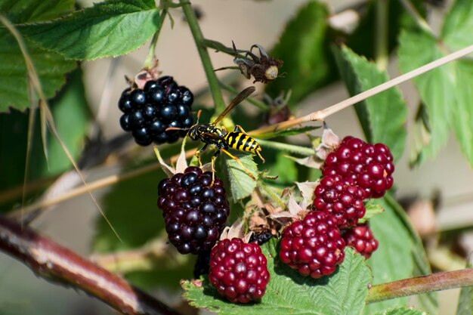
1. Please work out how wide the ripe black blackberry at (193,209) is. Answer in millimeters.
13 mm.
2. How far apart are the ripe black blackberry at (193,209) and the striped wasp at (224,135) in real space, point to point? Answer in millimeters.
21 mm.
